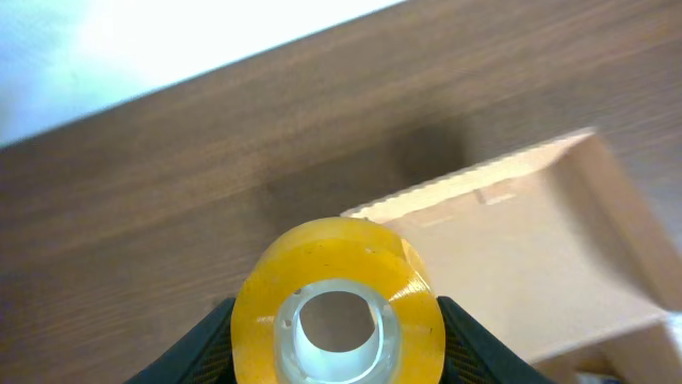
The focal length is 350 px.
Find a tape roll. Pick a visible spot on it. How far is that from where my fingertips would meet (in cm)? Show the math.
Where the fingertips would meet: at (338, 315), depth ~ 9.5 cm
Tape roll: at (339, 254), depth ~ 7.6 cm
Forward = object depth - fingertip depth = 7.6 - 9.5 = -1.9 cm
Right of the fingertips ~ 0.0 cm
Down from the fingertips ~ -2.0 cm
Distance = sqrt(forward**2 + right**2 + down**2) = sqrt((-1.9)**2 + 0.0**2 + (-2.0)**2) = 2.8 cm
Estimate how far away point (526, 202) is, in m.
0.275
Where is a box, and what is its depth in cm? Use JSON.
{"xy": [531, 228], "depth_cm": 26.8}
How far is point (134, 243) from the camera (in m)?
0.382
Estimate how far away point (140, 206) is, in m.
0.386
